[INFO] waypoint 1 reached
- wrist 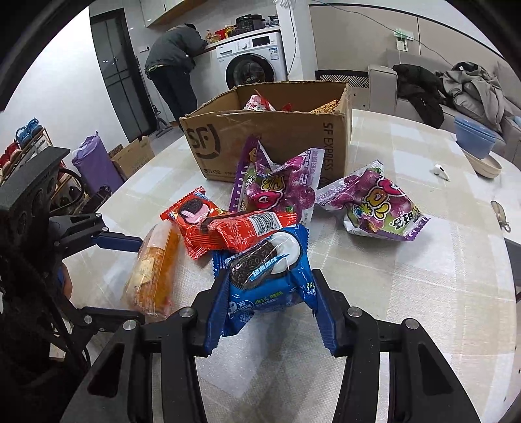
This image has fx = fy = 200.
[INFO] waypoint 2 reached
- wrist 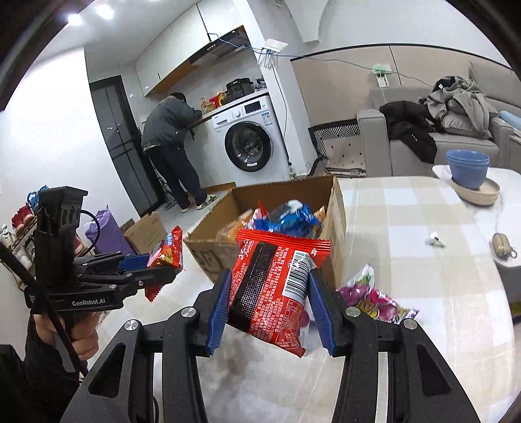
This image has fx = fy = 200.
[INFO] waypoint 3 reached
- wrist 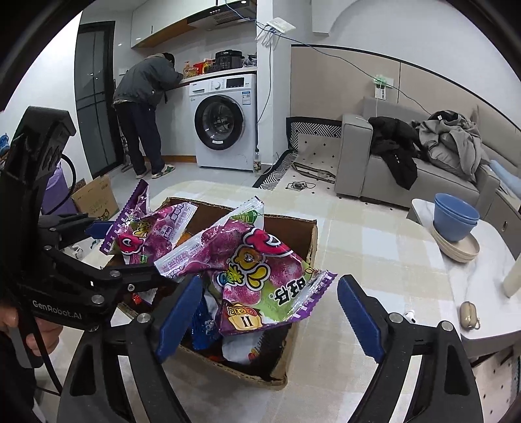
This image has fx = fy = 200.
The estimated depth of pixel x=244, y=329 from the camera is 11.5 cm.
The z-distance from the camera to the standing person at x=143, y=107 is 127.1 cm.
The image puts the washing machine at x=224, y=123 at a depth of 168.0 cm.
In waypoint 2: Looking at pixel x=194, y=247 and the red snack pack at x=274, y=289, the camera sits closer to the red snack pack at x=274, y=289.
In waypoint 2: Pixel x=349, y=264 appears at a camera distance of 28.4 cm.
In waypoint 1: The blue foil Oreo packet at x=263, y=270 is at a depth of 10.7 cm.
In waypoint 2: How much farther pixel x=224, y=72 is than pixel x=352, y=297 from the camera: 167.6 cm.
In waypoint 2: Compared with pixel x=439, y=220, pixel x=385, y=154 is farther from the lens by 91.1 cm.
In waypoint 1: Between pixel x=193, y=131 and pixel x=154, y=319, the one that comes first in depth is pixel x=154, y=319.
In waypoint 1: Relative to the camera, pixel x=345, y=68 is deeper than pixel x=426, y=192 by 128.6 cm.
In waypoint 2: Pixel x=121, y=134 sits 194.5 cm from the camera.
